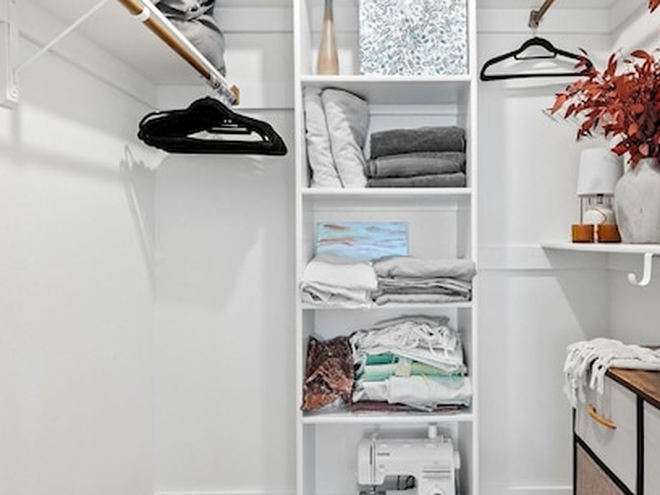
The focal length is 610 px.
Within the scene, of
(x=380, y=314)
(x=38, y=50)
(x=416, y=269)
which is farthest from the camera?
(x=380, y=314)

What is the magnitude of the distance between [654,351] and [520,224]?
1.00 metres

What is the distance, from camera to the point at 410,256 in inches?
97.9

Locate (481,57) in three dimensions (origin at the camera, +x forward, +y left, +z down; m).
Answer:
(2.48, -0.64, -0.80)

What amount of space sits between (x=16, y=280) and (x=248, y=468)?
1.33 metres

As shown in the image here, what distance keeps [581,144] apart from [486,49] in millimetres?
570

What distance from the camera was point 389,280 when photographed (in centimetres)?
217

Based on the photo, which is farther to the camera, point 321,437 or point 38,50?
point 321,437

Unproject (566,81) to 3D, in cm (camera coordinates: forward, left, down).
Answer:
(242, -99, -69)

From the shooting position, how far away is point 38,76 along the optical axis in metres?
1.80

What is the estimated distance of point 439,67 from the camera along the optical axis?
214cm

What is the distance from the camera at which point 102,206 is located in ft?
7.05

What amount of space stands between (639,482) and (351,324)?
4.57 feet

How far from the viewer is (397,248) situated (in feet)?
8.06

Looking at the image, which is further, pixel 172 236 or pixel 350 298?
pixel 172 236

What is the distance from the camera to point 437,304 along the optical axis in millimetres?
2131

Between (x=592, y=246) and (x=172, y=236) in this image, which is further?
(x=172, y=236)

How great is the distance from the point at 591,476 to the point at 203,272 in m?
1.69

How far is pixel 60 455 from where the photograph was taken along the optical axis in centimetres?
189

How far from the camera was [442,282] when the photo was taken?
83.8 inches

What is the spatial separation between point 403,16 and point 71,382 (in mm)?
1635

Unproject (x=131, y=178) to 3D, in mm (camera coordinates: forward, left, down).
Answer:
(2379, 738, -260)

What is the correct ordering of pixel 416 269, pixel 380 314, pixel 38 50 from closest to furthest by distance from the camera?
pixel 38 50 < pixel 416 269 < pixel 380 314
